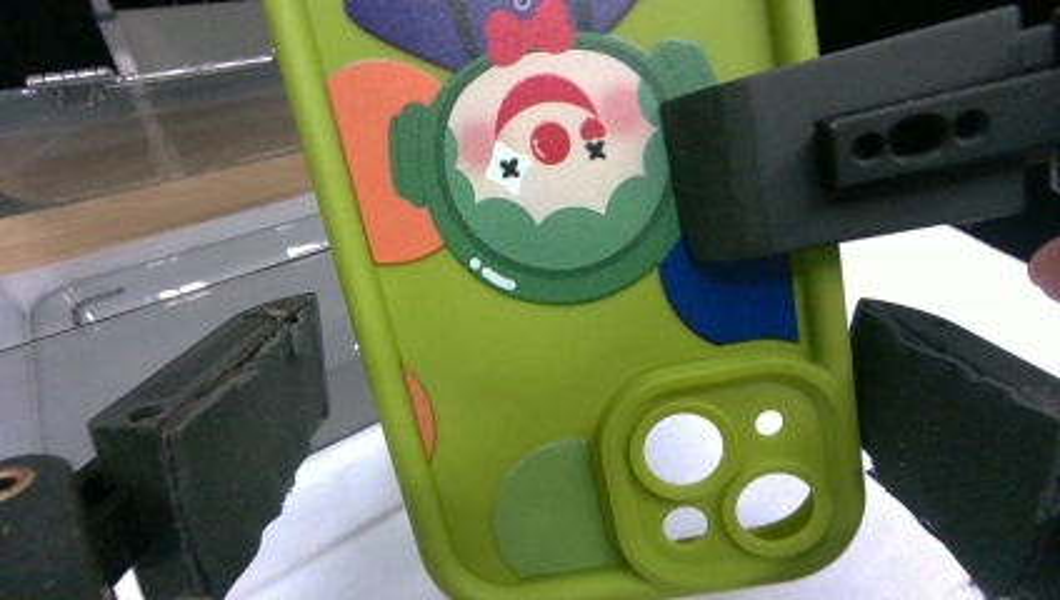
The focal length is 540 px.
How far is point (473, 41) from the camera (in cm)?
7.1
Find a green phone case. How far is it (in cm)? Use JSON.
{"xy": [563, 311], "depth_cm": 7.6}
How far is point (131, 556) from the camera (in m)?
0.066
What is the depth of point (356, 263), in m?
0.084
